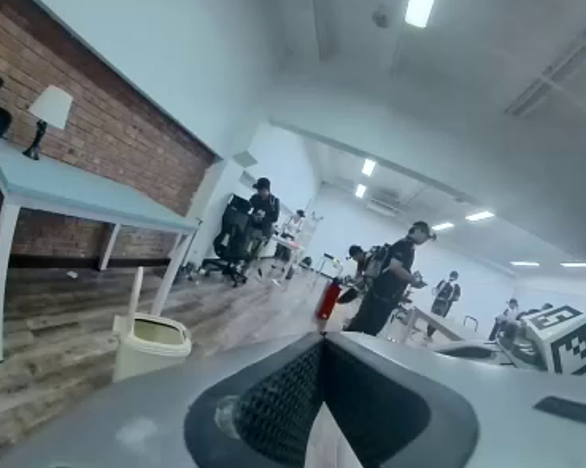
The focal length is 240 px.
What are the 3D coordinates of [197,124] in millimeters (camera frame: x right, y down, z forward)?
(-905, -1007, 2054)

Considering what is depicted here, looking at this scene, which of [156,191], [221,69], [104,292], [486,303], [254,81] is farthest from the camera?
[486,303]

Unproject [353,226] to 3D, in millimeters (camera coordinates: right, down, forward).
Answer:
(1503, -191, 5857)

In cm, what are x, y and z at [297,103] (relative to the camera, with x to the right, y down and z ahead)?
(3.7, -158.5, 268.2)

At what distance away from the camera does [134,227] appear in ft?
6.805

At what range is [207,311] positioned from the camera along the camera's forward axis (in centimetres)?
217.0

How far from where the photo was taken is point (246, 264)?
11.377 feet

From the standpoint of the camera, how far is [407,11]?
1270mm

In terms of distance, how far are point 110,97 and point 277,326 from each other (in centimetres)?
253.4

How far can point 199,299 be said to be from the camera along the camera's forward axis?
234.6 centimetres

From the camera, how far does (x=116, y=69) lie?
1.137m

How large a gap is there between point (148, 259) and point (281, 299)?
201.3 cm

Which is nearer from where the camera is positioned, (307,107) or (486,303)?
(307,107)

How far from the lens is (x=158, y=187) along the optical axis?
2153mm

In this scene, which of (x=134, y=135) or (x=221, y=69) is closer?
(x=134, y=135)

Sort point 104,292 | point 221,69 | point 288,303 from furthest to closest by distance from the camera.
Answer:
point 288,303, point 221,69, point 104,292

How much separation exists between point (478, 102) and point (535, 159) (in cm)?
104.0

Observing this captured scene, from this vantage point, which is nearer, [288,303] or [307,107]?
[307,107]

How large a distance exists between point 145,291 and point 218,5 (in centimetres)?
247.3

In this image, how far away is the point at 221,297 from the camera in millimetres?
2649

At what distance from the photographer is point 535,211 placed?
2.052 m

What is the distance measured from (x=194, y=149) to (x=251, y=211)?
1119mm

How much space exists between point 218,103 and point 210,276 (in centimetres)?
213.7
